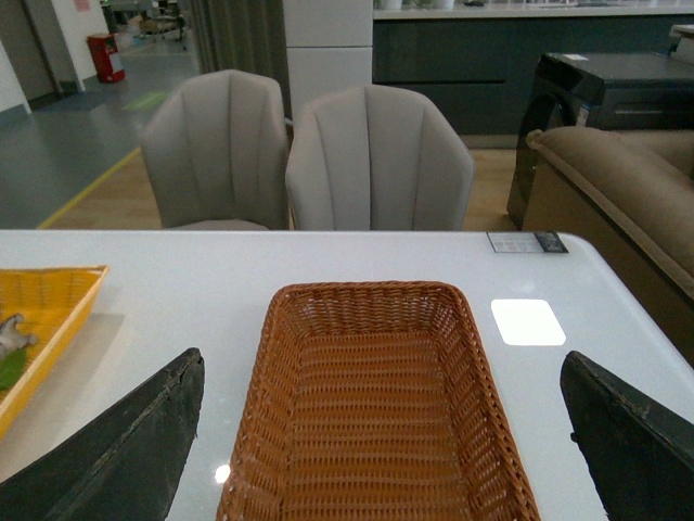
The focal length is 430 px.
- Depth estimate for the surface at (568,345), please. Give it in inches. Leave out the unit.
= 22.8
- Please compute the straight-line distance between the surface at (246,157) and the surface at (107,415). Give it in inches. Leave out the unit.
= 54.0
- What is the depth value of the surface at (628,338) in inches? Leave out the unit.
= 23.7
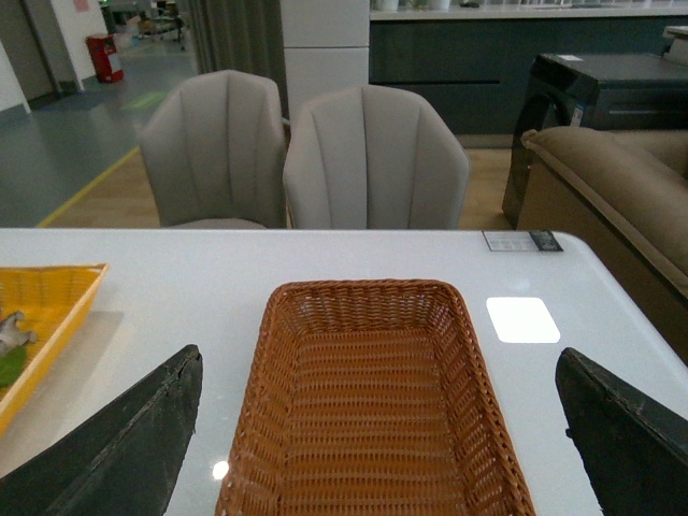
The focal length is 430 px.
- Depth estimate for the surface at (206,263), please. Give it in inches. Leave out the unit.
= 29.1
- Please compute the straight-line distance between the surface at (183,304) and the surface at (597,349). Give it in inches. Leave out the unit.
= 23.3
- What is the depth value of the surface at (597,349) in inches? Leave out the unit.
= 22.6
